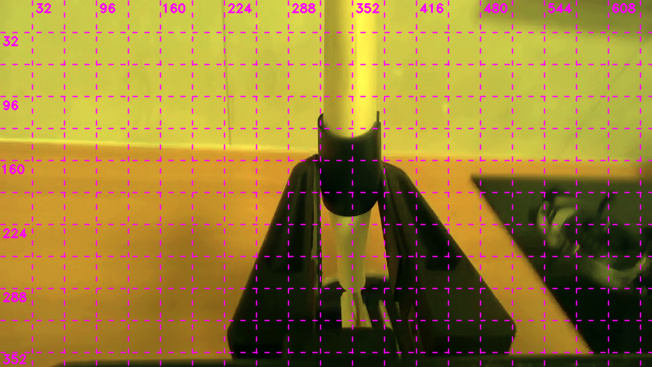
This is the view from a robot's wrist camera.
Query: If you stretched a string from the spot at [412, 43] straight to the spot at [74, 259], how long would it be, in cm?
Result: 55.2
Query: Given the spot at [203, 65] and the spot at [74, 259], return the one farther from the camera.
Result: spot at [203, 65]
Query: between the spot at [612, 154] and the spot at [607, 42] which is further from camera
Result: spot at [612, 154]
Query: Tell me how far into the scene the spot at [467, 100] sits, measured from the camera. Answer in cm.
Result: 58.1
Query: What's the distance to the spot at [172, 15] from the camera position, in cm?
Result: 48.3
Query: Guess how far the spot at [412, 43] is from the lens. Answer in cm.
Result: 50.5
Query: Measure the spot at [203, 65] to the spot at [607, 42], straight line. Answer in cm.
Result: 65.0
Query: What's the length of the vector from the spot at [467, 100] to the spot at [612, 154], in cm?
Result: 38.3
